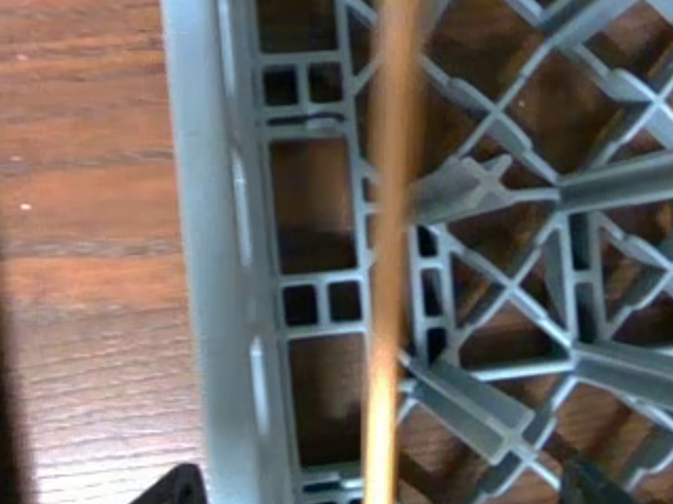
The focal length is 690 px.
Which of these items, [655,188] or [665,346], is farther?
[665,346]

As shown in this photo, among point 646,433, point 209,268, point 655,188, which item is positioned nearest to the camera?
point 209,268

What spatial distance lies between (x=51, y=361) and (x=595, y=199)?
0.566 feet

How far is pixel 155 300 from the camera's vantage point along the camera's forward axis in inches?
8.66

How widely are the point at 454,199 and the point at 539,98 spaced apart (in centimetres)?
8.9

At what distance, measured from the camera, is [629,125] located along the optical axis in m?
0.215

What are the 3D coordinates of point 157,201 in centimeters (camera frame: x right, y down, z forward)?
(-5.6, -1.6, 22.1)

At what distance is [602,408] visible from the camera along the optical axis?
229 mm

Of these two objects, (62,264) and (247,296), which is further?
(62,264)

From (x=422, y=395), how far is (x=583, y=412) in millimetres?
68

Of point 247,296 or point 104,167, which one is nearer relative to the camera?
point 247,296

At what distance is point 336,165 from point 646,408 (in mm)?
129

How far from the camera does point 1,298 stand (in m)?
0.216

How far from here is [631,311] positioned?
213 millimetres

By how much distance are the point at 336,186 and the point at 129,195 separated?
6.5 cm

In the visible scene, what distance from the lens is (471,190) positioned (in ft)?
0.472

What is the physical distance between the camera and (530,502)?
8.74 inches

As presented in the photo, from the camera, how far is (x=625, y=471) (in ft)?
0.716

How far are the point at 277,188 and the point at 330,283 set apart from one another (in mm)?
34

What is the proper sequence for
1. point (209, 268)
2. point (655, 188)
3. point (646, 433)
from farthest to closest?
point (646, 433), point (655, 188), point (209, 268)

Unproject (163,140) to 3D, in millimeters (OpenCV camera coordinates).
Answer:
(-54, -35, 221)

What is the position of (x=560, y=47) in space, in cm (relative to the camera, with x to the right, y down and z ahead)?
(7.2, -6.6, 21.9)

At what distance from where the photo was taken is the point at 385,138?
207 mm
